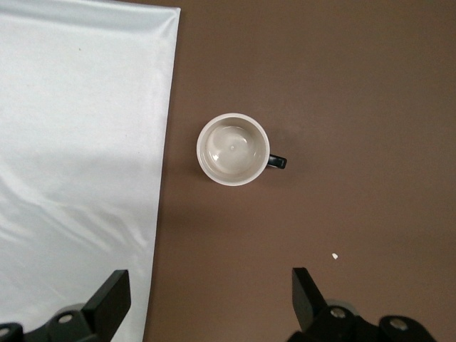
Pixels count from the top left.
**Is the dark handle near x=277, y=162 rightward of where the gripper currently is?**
yes

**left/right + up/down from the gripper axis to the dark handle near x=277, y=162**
0.079 m right, 0.048 m up

